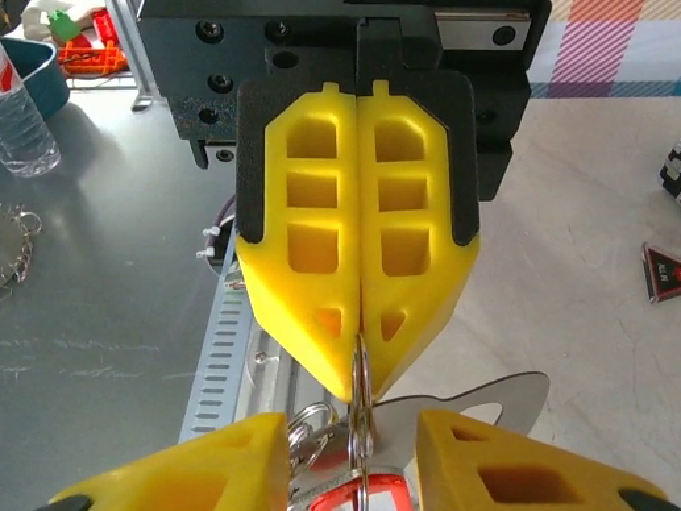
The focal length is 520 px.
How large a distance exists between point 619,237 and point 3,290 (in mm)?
610

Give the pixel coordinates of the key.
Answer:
(356, 509)

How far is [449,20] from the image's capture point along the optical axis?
13.2cm

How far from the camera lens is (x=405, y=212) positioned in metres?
0.11

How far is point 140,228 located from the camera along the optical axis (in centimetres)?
55.3

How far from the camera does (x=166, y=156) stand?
2.070 feet

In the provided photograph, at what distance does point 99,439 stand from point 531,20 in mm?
416

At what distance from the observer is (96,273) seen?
51.4 centimetres

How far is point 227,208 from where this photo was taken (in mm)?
558

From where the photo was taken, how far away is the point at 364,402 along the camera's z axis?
0.10m

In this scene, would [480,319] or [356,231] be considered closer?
[356,231]

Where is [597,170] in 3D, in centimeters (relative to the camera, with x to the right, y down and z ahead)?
(28.9, -9.6, 57.6)

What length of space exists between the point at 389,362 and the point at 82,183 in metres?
0.60

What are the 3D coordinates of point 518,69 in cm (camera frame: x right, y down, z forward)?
(5.0, -5.3, 14.5)

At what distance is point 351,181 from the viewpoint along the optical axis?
4.19 inches

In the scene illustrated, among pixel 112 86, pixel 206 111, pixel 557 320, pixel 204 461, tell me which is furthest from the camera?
pixel 112 86

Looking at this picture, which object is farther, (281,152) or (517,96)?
(517,96)

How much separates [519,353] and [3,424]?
426mm
